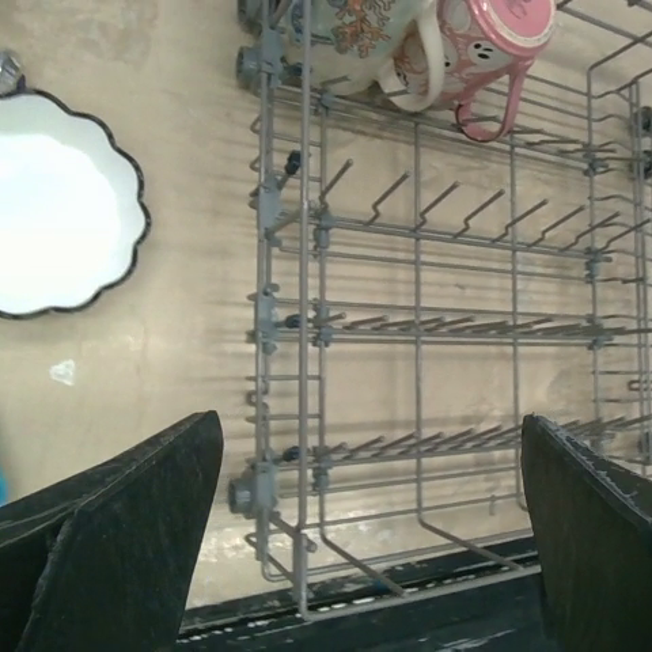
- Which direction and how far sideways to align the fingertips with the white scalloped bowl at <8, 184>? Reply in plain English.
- It comes to 248 mm to the left.
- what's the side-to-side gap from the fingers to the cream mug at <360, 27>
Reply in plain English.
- About 19 mm to the left.
